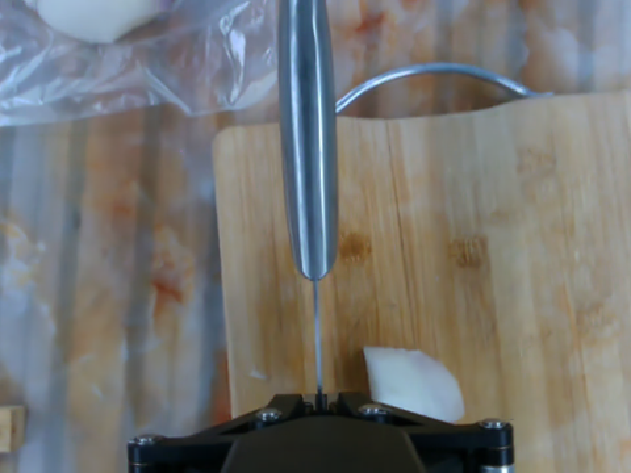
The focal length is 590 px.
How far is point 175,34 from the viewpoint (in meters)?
0.328

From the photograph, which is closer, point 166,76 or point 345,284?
point 345,284

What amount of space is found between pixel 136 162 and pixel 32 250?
73 mm

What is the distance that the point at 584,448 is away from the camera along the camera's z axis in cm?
29.3

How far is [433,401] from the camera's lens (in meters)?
0.272

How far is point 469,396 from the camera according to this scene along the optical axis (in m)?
0.296

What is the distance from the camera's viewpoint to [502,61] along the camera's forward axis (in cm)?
33.0

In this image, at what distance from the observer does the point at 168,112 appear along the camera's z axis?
0.329 meters

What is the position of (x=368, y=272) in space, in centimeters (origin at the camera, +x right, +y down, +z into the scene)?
(2.7, 1.9, 30.4)

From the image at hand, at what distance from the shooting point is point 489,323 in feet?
0.983

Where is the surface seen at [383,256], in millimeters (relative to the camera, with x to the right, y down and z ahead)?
(35, 10, 304)

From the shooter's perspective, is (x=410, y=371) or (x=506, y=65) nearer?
(x=410, y=371)

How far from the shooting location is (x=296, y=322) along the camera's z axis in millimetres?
302

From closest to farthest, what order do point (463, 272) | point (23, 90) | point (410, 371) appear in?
1. point (410, 371)
2. point (463, 272)
3. point (23, 90)

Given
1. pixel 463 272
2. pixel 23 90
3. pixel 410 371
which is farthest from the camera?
pixel 23 90

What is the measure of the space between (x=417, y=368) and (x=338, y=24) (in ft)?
0.628

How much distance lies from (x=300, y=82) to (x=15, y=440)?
0.261 meters

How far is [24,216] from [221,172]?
11.2cm

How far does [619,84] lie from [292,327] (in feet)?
0.733

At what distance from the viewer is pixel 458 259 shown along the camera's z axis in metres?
0.303

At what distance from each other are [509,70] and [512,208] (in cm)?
8.1

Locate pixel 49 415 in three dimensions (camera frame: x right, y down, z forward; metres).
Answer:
(-0.141, 0.095, 0.316)

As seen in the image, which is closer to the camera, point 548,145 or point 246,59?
point 548,145
